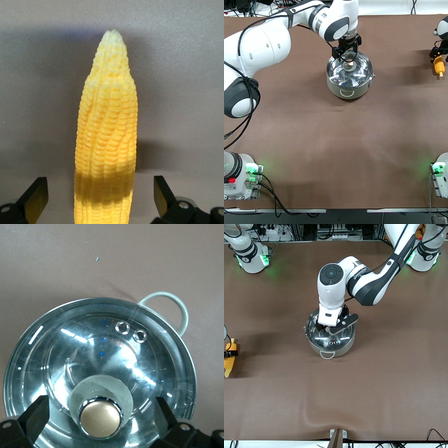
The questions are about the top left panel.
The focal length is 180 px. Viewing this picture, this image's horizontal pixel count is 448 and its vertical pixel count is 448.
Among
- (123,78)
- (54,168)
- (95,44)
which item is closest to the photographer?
(123,78)

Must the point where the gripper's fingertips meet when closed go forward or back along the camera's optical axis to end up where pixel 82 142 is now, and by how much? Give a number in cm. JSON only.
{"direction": "back", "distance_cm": 4.2}

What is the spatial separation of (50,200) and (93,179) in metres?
0.10

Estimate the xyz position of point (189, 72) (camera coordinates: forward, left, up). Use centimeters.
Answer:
(13.7, -5.9, 3.1)

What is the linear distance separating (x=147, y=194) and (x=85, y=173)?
0.09m

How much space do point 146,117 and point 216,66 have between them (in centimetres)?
6.6

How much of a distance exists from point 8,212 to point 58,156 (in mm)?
71

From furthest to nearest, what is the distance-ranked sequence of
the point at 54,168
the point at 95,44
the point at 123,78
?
the point at 54,168 → the point at 95,44 → the point at 123,78

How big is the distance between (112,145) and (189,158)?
0.09m

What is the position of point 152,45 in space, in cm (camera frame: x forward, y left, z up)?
(13.2, -3.0, 4.9)

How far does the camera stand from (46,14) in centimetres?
12.8

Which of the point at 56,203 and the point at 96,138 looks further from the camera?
the point at 56,203

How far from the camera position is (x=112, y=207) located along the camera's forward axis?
129mm

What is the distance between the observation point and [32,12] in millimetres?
128

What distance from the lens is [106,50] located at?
0.11 metres

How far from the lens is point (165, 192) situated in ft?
0.39

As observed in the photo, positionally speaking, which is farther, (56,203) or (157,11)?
(56,203)

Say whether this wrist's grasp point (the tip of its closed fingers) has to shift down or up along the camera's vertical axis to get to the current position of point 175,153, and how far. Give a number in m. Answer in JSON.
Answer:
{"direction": "up", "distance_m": 0.023}

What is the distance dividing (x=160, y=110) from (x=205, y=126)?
0.138 ft

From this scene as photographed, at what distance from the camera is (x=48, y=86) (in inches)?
5.75

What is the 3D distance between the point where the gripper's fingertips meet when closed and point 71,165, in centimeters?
3.2

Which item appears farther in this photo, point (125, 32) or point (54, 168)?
point (54, 168)

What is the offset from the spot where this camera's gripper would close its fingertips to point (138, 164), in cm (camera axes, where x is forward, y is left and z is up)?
(0.5, -3.4, 1.1)

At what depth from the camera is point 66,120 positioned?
156 millimetres

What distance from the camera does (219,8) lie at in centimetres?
12.2

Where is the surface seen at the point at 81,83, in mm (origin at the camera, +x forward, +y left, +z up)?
(144, 24, 22)

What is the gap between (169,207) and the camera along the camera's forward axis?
0.11 metres
